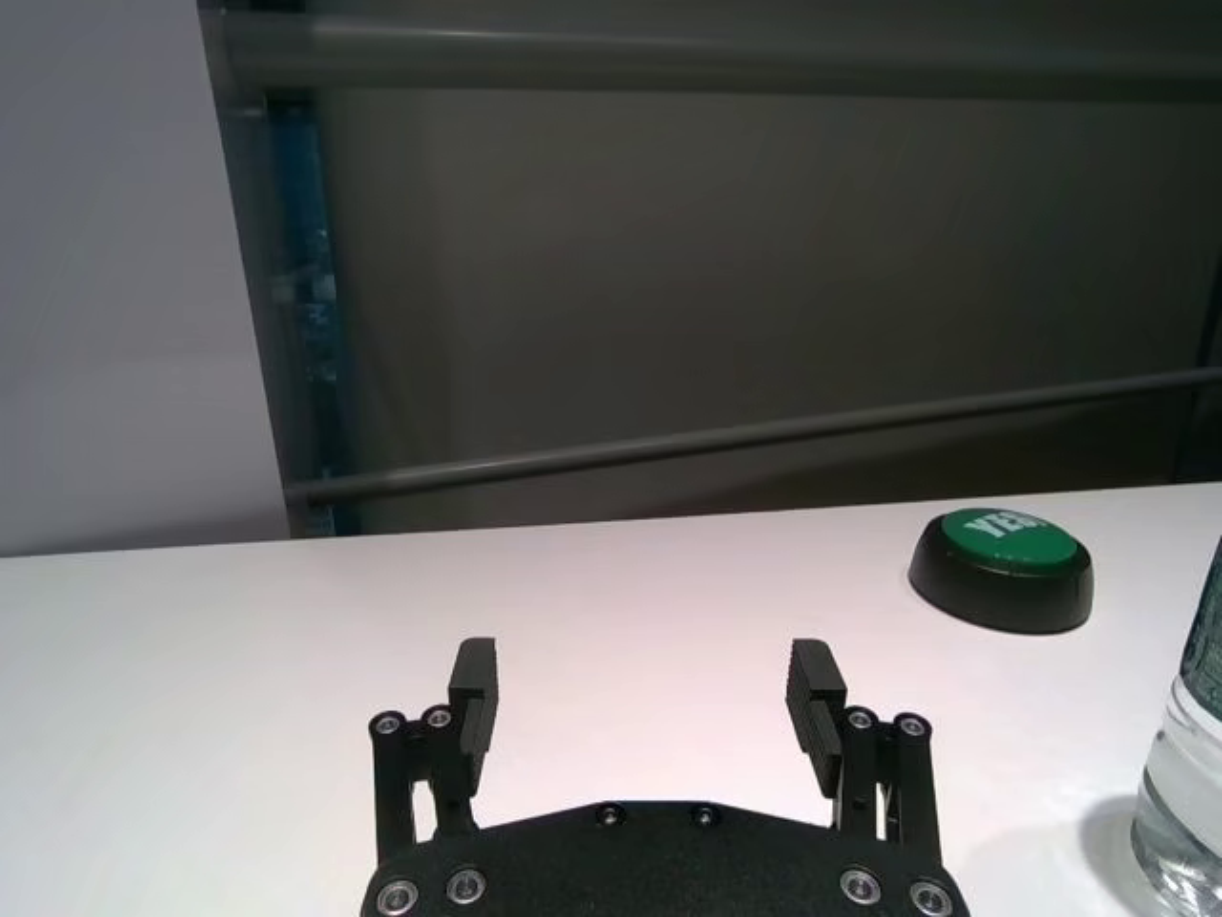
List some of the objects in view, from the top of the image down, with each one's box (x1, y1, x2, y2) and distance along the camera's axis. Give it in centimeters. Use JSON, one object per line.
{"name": "green button", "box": [941, 508, 1079, 567], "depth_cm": 37.0}
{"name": "clear plastic bottle", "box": [1132, 543, 1222, 917], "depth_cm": 23.0}

